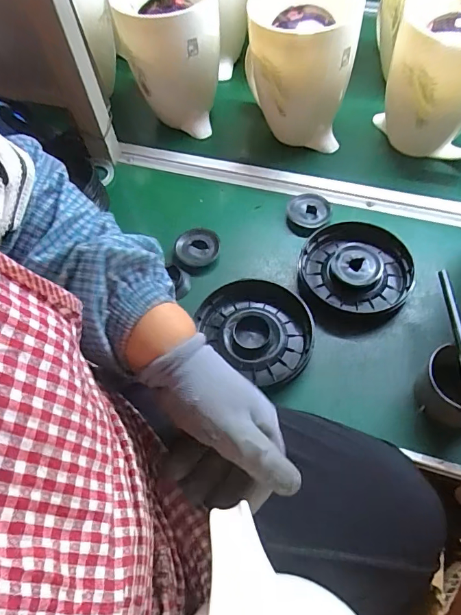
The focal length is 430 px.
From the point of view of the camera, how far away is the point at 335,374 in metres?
0.492

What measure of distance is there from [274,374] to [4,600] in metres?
0.357

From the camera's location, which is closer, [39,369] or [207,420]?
[39,369]

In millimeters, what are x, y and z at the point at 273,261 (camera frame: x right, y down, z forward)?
(57, -60, 561)

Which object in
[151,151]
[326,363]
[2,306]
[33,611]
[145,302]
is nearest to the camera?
[33,611]

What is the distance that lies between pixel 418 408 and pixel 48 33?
0.613 m

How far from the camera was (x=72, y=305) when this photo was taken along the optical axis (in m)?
0.259

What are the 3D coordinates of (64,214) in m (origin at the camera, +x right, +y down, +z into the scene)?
(-0.122, -0.068, 0.318)

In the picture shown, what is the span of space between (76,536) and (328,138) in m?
0.604

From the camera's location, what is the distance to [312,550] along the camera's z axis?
1.115 ft

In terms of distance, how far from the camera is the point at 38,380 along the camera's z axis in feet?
0.703

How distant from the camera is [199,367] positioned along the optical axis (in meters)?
0.306

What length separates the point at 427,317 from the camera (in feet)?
1.713

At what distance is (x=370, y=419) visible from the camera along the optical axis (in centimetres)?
47.1

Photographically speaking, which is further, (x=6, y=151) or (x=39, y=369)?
(x=6, y=151)

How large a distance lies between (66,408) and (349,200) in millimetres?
504

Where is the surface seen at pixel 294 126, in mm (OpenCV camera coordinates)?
(94, -266, 629)

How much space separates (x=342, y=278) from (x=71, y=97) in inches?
17.16

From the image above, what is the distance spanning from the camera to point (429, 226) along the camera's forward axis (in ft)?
1.897

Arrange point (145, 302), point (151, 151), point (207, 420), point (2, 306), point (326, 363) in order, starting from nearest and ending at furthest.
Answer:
point (2, 306) < point (207, 420) < point (145, 302) < point (326, 363) < point (151, 151)

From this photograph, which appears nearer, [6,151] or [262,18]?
[6,151]

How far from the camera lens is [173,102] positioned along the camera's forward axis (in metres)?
0.615

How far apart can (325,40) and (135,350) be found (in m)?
0.446
